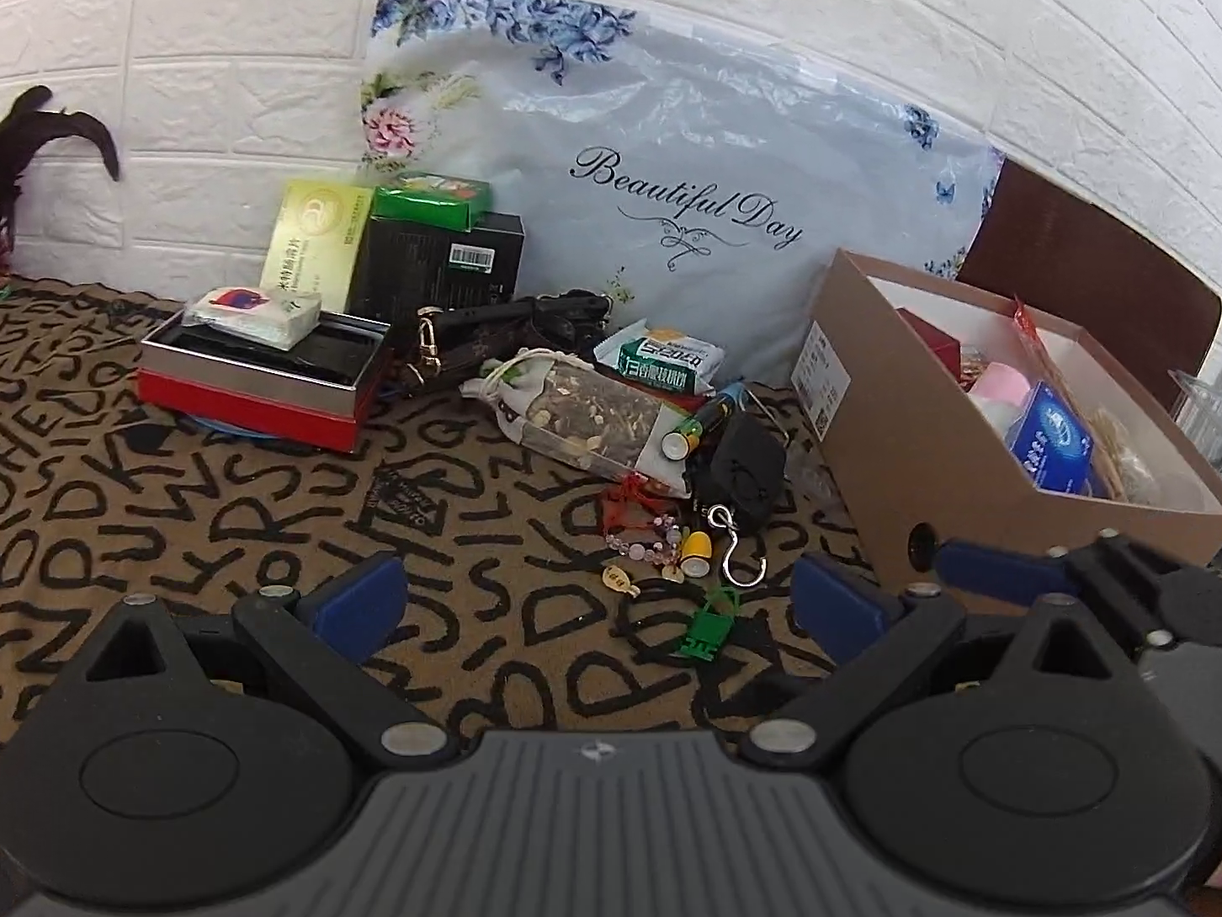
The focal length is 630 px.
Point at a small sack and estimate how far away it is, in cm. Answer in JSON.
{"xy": [570, 413], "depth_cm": 34.2}
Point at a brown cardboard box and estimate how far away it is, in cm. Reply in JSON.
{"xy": [911, 455], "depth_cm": 31.2}
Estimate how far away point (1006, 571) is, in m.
0.183
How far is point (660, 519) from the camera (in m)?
0.329
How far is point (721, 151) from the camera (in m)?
0.395
